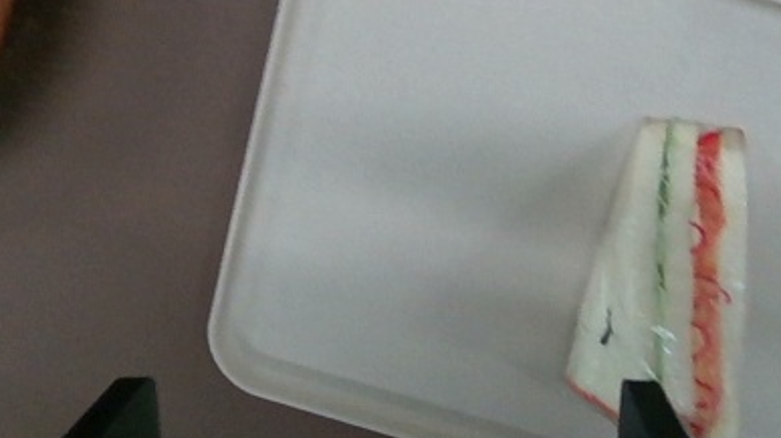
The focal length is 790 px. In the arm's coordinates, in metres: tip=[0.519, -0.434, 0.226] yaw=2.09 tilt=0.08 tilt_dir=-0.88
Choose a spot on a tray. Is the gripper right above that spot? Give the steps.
Tray: pixel (408, 168)
Spot straight below the gripper: (464, 162)
Error right in the image ≈ -0.027 m
Error up in the image ≈ -0.003 m
Image right, in the arm's axes = (cos(yaw), sin(yaw)) = (cos(2.09), sin(2.09)) = (-0.496, 0.868)
Image up, in the arm's axes = (-sin(yaw), cos(yaw)) = (-0.868, -0.496)
Move = error right × image right + error up × image up = -0.027 × (-0.496, 0.868) + (-0.003) × (-0.868, -0.496) = (0.016, -0.022) m
Goal = tip + move = (0.519, -0.434) + (0.016, -0.022) = (0.535, -0.456) m
Distance to move = √(0.016² + (-0.022)²) = 0.027 m
Lined up (within 0.02 m)? 0.027 ≥ 0.02, so no
